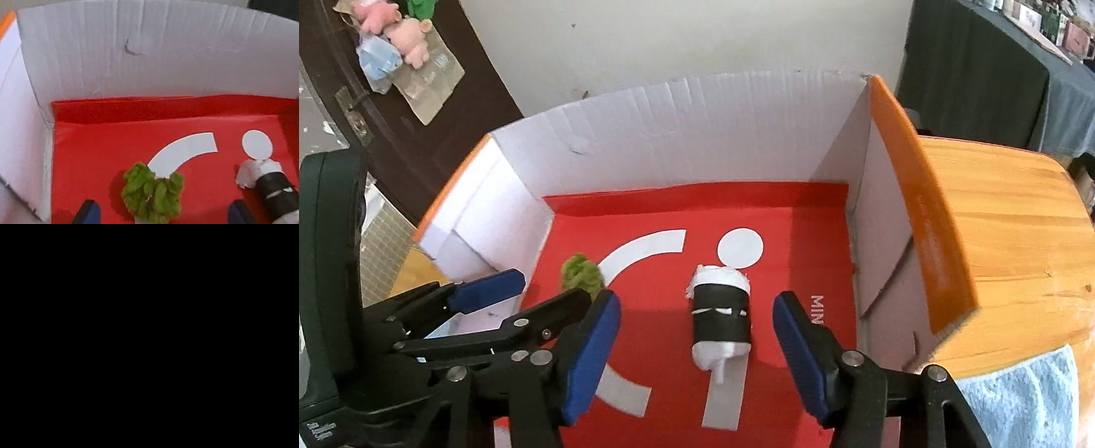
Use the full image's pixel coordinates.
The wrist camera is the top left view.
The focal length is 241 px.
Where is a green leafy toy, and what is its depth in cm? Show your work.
Location: (154, 196)
Endpoints: (123, 188), (180, 202)
Size in pixels = √((180 − 123)² + (202 − 188)²) = 59 px
Actual size ≈ 3.7 cm
Depth = focal length × actual size / size in pixels = 241 × 3.7 / 59 = 15.1 cm
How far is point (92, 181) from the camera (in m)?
0.172
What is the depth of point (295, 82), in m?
0.198
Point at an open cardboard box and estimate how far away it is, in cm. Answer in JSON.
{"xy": [175, 43], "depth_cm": 15.4}
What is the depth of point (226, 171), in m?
0.194
